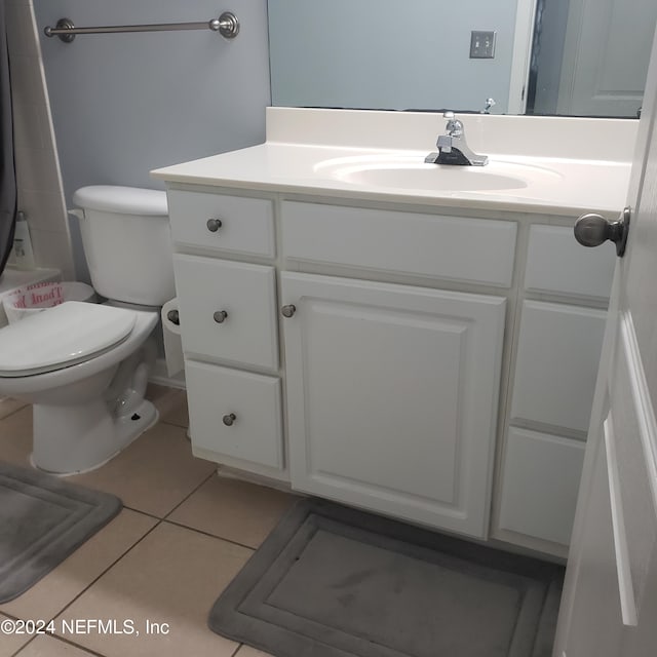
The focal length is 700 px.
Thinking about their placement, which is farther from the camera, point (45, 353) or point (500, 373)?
point (45, 353)

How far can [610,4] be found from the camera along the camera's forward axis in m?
1.44

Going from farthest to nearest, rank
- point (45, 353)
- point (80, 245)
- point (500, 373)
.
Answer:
1. point (80, 245)
2. point (45, 353)
3. point (500, 373)

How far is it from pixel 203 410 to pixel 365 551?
0.51 m

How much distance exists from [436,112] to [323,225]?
52 centimetres

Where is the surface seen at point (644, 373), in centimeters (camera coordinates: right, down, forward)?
(28, 4, 62)

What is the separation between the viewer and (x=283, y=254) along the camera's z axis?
1.42m

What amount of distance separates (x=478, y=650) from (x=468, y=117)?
1.15 metres

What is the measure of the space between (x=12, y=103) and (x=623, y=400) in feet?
6.82

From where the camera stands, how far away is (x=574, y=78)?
152cm

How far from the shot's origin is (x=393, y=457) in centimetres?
148

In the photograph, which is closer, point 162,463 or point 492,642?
point 492,642

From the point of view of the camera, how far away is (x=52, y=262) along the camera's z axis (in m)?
2.37

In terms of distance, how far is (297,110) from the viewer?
179cm

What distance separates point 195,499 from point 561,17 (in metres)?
1.42

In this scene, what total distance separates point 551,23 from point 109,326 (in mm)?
1284

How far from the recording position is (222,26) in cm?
179

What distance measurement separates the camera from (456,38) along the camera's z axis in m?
1.61

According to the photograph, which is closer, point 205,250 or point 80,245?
point 205,250

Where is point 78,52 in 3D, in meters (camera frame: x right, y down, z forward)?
(-0.73, -0.81, 2.04)

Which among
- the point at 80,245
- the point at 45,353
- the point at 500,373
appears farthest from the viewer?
the point at 80,245

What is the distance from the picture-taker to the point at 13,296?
2.20m

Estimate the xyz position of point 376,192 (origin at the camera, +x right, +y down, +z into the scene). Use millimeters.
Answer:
(87, -248, 1272)
